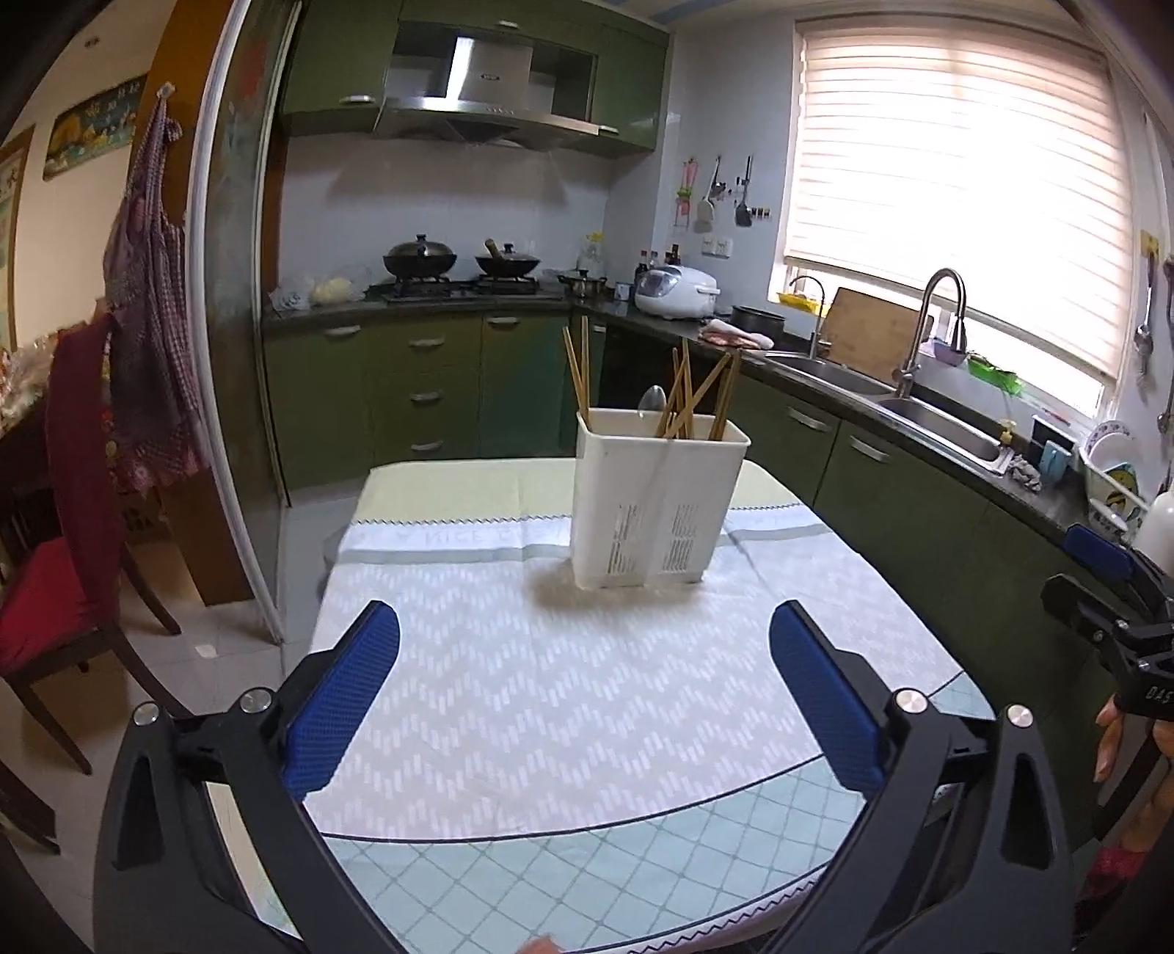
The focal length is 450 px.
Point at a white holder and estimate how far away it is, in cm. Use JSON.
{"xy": [657, 507], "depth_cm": 38.4}
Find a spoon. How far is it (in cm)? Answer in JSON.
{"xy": [651, 401], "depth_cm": 40.3}
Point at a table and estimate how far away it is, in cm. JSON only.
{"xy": [588, 867], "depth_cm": 19.4}
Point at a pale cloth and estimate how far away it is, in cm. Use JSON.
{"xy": [573, 698], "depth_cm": 31.2}
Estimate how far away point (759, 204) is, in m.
1.533
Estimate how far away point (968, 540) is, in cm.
66.8
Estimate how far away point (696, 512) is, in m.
0.395
